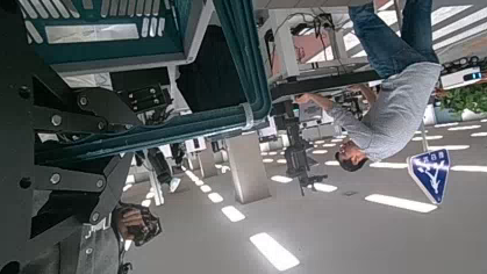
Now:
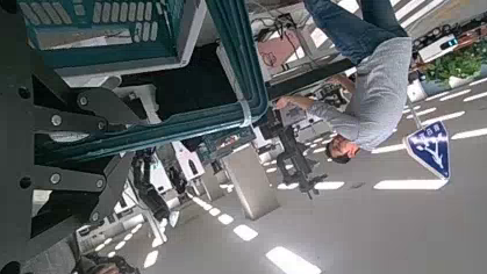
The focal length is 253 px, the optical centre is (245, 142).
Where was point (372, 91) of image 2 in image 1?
[392, 106]
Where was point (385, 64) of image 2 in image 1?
[410, 84]
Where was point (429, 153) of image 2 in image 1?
[428, 177]
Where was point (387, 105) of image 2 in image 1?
[403, 123]
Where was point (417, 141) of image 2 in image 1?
[420, 163]
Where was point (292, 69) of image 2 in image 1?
[320, 68]
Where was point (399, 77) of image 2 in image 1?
[420, 99]
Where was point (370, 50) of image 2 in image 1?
[399, 68]
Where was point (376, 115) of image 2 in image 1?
[390, 130]
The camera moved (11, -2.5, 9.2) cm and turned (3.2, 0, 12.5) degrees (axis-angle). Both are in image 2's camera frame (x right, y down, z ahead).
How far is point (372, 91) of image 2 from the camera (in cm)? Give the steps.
Match in image 1: (392, 106)
Lens distortion: small
Corrected for the turn = (392, 106) rotated by (-3.2, 0, -12.5) degrees = (381, 90)
Shift in x = 381 − 372 = 9 px, too small to triangulate
Depth by eye ≈ 149.7 cm
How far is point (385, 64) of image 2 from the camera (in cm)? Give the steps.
Match in image 1: (410, 84)
Lens distortion: small
Corrected for the turn = (410, 84) rotated by (-3.2, 0, -12.5) degrees = (393, 65)
Shift in x = 393 − 385 = 8 px, too small to triangulate
Depth by eye ≈ 144.4 cm
